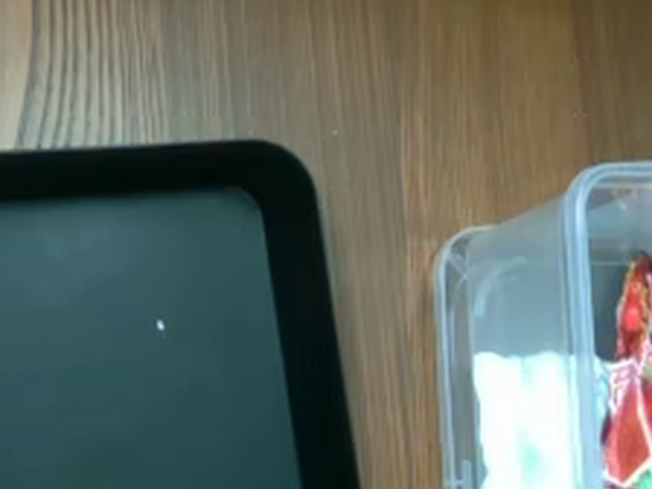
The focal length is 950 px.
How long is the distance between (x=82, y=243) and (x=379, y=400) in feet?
0.481

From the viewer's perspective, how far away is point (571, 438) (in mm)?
365

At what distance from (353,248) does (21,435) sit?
0.164 metres

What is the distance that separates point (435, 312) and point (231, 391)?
0.345 ft

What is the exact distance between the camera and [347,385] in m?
0.419

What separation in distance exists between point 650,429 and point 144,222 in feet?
0.826

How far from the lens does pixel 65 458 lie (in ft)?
1.201

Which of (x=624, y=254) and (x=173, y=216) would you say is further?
(x=624, y=254)

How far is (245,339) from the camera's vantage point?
1.322 feet

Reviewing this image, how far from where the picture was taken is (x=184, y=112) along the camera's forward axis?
41.1 cm

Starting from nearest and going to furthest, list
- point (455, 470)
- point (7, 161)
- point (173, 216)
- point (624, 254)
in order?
point (7, 161) < point (173, 216) < point (455, 470) < point (624, 254)

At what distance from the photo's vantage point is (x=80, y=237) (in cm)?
38.4

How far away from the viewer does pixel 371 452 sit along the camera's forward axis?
0.417m

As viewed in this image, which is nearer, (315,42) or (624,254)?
(315,42)

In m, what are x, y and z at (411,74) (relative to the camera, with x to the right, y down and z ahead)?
(0.041, -0.082, 0.458)

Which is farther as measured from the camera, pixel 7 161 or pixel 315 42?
pixel 315 42

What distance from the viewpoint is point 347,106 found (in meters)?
0.442

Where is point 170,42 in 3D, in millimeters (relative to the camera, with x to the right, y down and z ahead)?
(-68, -88, 413)

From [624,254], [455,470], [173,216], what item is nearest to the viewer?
[173,216]

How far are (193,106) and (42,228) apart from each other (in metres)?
0.085

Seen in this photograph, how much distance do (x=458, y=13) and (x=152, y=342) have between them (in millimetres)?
225

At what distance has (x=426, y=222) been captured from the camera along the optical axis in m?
0.447

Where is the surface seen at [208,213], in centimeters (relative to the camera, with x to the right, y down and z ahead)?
(-5.1, -1.3, 40.7)
